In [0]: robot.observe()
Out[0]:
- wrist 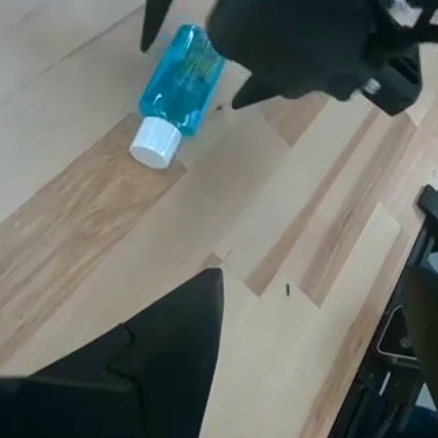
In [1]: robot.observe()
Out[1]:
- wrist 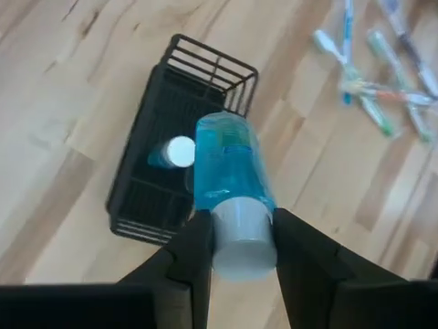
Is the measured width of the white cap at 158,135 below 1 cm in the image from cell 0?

nope

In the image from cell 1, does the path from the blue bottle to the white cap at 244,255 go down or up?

down

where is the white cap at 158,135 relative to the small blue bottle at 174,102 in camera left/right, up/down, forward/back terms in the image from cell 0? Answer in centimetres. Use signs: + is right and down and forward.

(-0.5, +2.0, -1.2)

